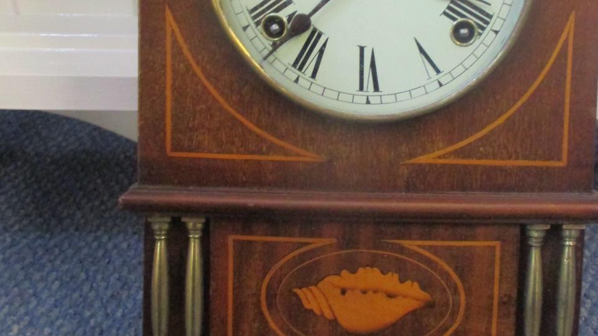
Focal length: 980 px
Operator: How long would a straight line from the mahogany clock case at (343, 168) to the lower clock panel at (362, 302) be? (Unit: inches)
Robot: 2.5 in
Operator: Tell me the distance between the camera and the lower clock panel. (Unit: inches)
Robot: 17.7 in
